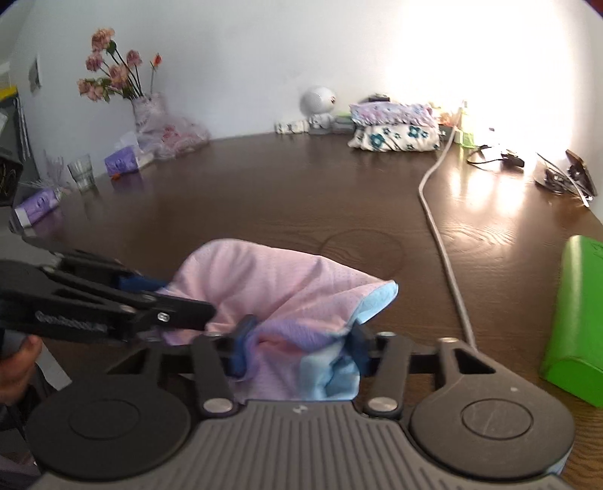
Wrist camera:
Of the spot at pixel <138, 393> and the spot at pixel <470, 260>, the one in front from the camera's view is the spot at pixel <138, 393>.
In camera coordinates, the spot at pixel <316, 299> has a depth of 14.7 centimetres.
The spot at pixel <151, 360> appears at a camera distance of 7.3 centimetres.
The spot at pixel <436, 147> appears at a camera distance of 45.8 centimetres.
